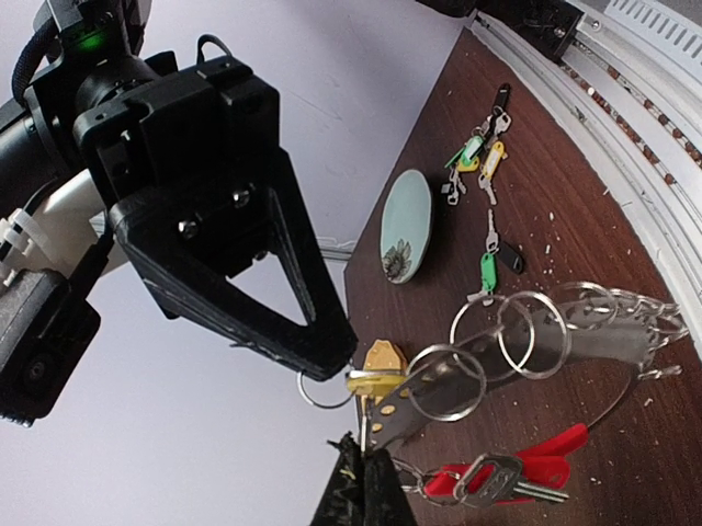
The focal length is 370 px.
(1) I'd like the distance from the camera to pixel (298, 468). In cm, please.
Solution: 69.1 cm
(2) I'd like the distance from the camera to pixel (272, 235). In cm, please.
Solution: 13.7 cm
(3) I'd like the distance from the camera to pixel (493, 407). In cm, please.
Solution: 37.9 cm
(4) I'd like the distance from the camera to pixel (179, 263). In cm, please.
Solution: 10.0 cm
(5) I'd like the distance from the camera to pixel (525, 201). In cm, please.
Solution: 36.7 cm
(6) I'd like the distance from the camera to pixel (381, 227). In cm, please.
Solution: 78.1 cm
